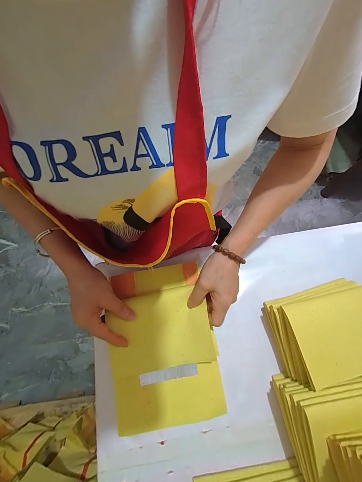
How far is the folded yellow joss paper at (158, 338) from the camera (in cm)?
31.3
